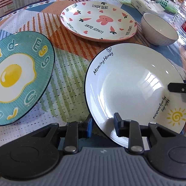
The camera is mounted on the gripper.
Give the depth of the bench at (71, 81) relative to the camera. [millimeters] 198
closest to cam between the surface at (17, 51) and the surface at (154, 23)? surface at (17, 51)
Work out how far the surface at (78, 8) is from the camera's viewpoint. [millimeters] 263
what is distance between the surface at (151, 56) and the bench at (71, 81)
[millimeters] 164
